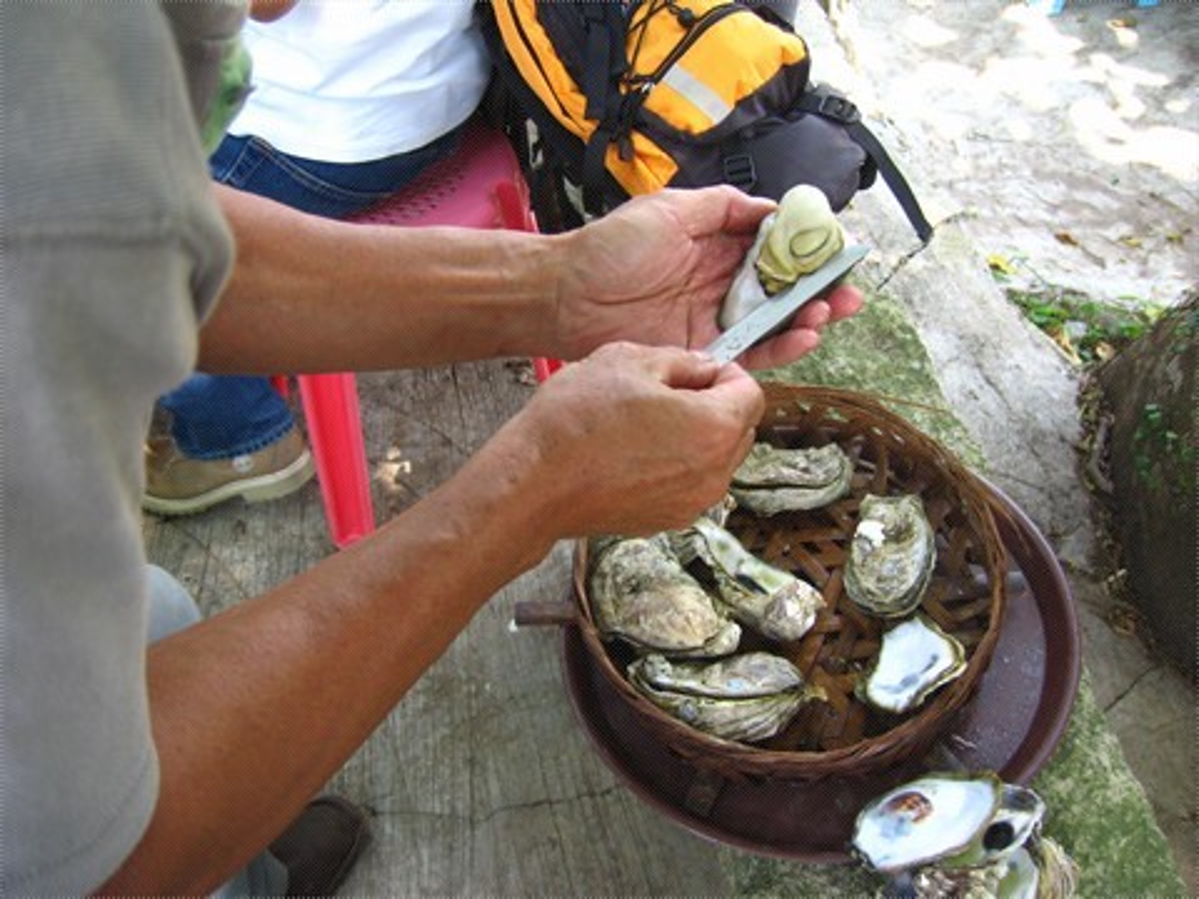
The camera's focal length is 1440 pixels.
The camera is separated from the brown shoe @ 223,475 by 187.4 centimeters.
